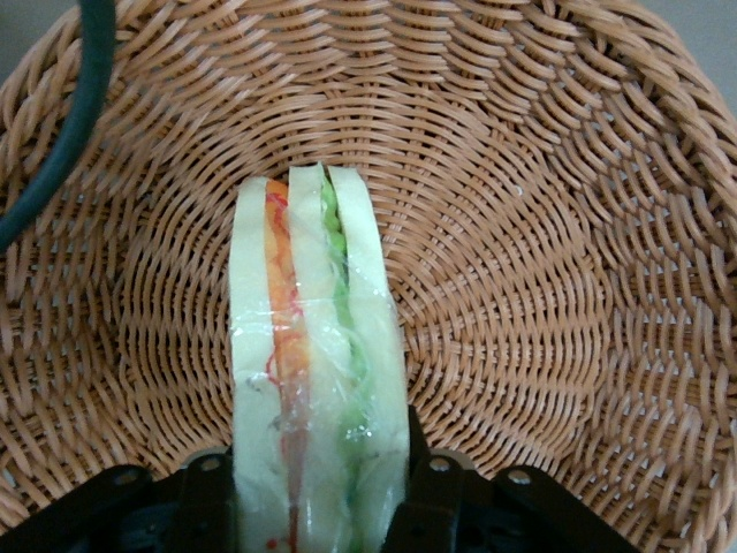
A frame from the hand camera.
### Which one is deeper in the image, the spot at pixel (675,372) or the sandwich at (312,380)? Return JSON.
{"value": "spot at pixel (675,372)"}

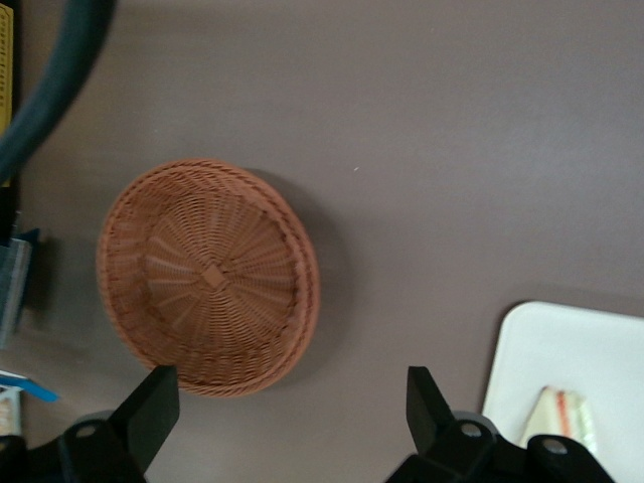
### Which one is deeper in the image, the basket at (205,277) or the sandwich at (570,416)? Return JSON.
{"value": "basket"}

